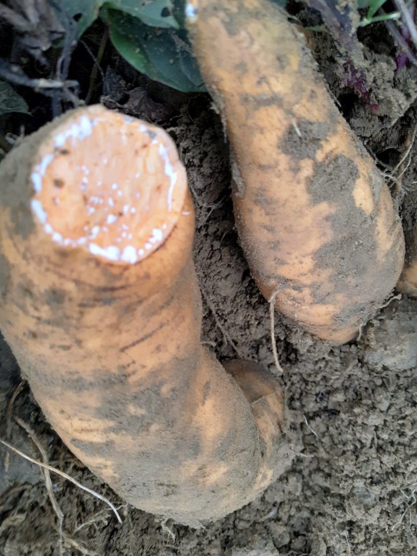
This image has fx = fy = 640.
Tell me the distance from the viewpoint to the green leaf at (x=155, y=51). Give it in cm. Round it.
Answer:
Around 21 cm.
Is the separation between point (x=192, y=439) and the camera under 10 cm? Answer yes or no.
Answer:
No.
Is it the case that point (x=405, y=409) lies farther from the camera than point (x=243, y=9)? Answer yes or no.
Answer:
Yes.
